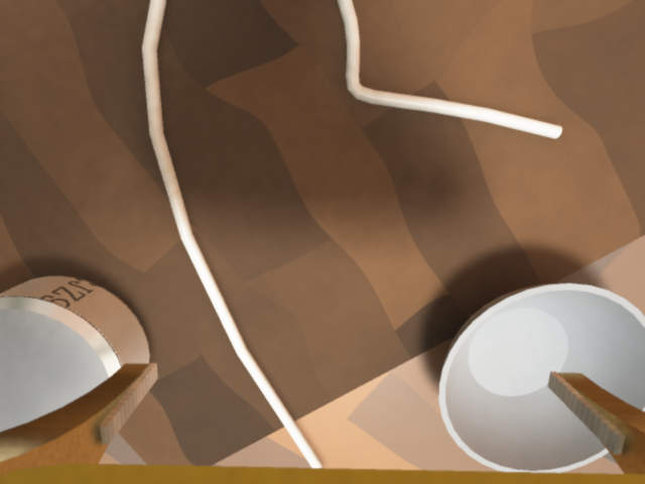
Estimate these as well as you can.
How far away from the viewer does the bowl near (517,367) sit? Report lengths in centimetres. Round it. Don't use digits.

Twenty-one centimetres.

What's the depth of the can near (60,344) in this frame? Report lengths in centimetres. Round it. Don't use digits.

Seventeen centimetres.

I want to know how far the spot at pixel (417,83) is from the camera. Report lengths in centimetres. Round it. Don't use digits.

Seventeen centimetres.

Depth of the spot at pixel (216,386) from the viewer? Report lengths in centimetres. Round it. Don't use digits.

Twenty-one centimetres.

What's the depth of the spot at pixel (545,8) in this frame? Report lengths in centimetres. Round it. Don't use digits.

Sixteen centimetres.

